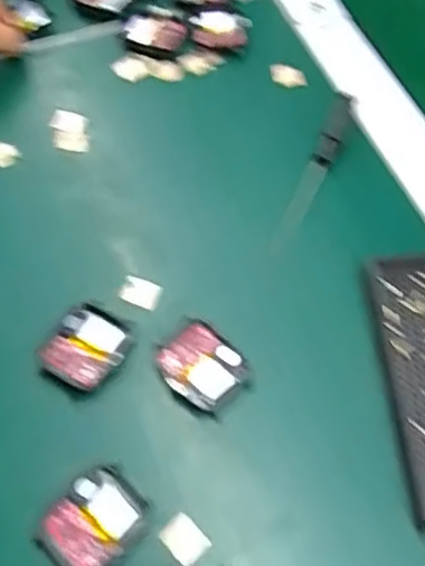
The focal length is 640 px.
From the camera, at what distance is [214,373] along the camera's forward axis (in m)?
0.337

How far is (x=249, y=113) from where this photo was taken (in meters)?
0.422

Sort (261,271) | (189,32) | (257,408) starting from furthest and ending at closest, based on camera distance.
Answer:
(189,32) > (261,271) > (257,408)

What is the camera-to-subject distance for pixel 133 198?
393 millimetres

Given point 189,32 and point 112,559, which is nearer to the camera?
point 112,559

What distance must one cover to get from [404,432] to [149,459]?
12.7 cm

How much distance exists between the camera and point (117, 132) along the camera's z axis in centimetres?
42.2

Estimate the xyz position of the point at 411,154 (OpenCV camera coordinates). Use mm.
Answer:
(137, -88, 428)

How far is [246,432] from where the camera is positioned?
12.95 inches

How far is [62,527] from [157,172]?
207 millimetres

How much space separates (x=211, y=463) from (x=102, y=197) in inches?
6.74

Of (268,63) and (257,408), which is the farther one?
(268,63)

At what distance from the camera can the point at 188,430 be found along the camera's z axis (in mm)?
334

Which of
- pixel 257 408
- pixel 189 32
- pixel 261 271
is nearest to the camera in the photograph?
pixel 257 408

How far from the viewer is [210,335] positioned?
345 millimetres

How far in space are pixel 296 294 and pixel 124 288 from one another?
0.321 feet

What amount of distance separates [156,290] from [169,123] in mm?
121

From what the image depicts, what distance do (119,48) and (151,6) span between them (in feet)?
0.145

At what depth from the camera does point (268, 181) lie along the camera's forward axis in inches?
15.76

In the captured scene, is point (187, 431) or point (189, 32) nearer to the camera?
point (187, 431)

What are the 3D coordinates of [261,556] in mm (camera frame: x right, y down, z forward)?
(23, 125, 307)

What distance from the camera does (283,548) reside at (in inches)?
12.10

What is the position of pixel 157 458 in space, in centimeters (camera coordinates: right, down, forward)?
(-2.7, 8.6, 33.0)
